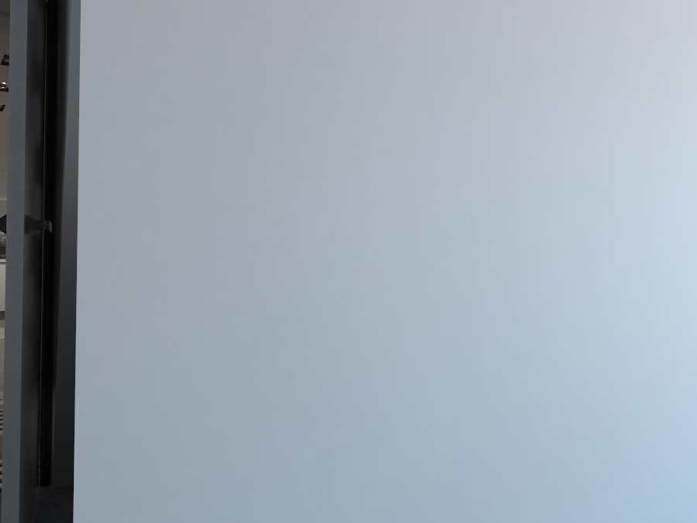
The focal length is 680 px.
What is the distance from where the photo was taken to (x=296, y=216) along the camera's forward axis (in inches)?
63.2

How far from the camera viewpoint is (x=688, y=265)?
206 centimetres

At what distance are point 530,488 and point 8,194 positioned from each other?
161 cm

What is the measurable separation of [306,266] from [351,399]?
0.33 m

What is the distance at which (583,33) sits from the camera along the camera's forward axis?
1.92m

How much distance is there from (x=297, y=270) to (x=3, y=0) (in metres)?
3.88

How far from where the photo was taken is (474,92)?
1.78 meters

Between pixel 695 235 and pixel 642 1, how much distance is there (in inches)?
29.7

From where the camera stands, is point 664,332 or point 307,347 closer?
point 307,347

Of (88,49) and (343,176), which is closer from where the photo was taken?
(88,49)

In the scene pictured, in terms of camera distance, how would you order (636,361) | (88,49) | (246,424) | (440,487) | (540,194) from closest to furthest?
1. (88,49)
2. (246,424)
3. (440,487)
4. (540,194)
5. (636,361)

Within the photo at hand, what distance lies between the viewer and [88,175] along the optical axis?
1453 mm

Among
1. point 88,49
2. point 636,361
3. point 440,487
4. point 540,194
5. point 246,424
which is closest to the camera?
point 88,49

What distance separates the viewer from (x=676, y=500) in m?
2.03

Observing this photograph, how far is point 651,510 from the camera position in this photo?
6.54ft

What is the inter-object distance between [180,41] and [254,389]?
2.54ft

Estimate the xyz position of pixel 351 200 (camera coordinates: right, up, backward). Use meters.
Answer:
(0.01, 0.15, -1.66)

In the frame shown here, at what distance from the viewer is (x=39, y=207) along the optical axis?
2596 millimetres

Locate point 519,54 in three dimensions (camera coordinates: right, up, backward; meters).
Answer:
(0.47, 0.57, -1.84)

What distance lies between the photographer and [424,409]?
1.72m

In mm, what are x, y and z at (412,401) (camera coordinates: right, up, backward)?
(160, -349, -1708)

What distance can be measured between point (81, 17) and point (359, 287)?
0.82 metres

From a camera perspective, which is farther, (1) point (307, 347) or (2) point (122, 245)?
(1) point (307, 347)
